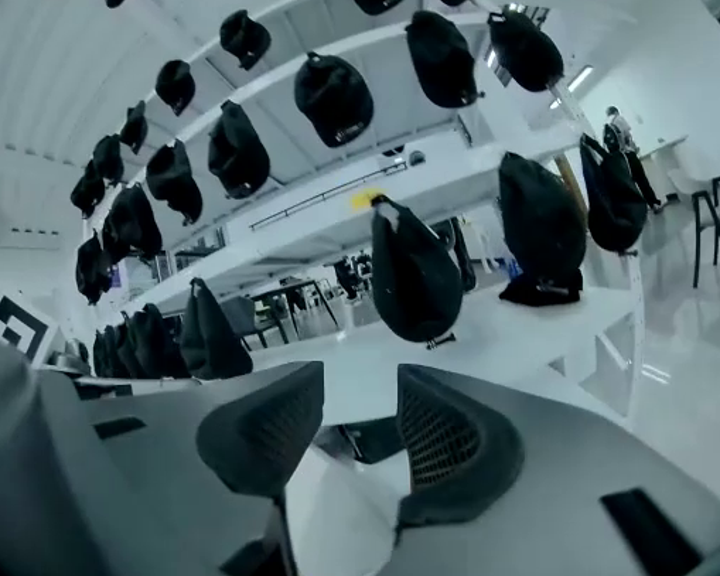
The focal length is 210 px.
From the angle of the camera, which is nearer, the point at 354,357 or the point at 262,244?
the point at 262,244

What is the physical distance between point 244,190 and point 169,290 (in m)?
0.356

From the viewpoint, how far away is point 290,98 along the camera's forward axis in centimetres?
46.1

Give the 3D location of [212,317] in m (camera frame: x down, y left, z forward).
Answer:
(0.070, 0.313, 0.407)

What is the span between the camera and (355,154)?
0.937 m

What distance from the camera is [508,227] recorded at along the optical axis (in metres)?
0.332

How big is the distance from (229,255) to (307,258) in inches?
22.42

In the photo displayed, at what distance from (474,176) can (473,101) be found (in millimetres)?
192

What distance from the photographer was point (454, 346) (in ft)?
1.697

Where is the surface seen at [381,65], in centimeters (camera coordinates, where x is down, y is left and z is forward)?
(-64.1, -6.4, 42.8)

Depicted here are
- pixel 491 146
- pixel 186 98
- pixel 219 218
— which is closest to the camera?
pixel 491 146

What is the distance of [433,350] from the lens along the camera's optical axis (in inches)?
21.14

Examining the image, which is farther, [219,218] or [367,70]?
[219,218]

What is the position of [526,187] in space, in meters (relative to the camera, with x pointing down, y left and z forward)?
(-0.150, -0.263, 0.261)

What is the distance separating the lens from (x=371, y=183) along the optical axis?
1.201 feet

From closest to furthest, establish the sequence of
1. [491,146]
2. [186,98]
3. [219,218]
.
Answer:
[491,146] < [186,98] < [219,218]

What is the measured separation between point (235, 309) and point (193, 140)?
1.582 meters

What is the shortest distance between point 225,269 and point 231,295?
2.675 feet

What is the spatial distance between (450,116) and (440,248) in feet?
3.104

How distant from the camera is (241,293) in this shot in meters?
1.119

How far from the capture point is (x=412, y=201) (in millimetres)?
419

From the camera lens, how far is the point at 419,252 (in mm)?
320

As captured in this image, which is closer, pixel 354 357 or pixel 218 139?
pixel 218 139
